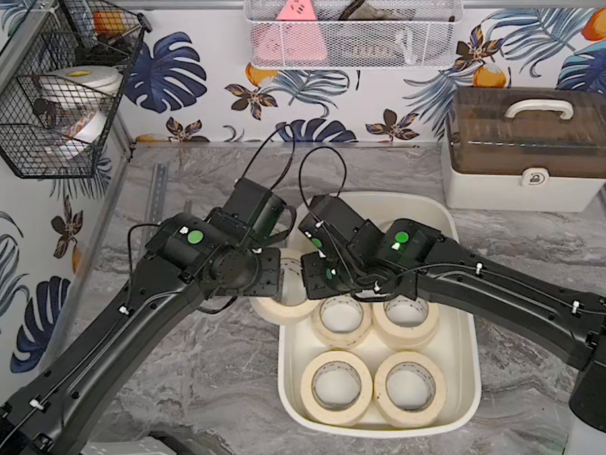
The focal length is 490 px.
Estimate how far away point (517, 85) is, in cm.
112.3
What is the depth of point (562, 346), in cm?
46.7
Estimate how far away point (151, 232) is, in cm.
107.2
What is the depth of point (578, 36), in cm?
102.7
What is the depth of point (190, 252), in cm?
49.2
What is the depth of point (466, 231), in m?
1.092
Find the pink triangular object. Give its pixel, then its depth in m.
(296, 36), 0.886 m
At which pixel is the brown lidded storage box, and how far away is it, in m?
(537, 151), 0.984 m
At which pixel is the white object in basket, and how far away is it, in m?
(71, 98), 0.822 m
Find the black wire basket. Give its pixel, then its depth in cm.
(45, 107), 95.8 cm
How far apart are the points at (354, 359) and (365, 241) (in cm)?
31.5
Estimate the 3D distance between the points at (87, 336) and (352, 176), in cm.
79.4
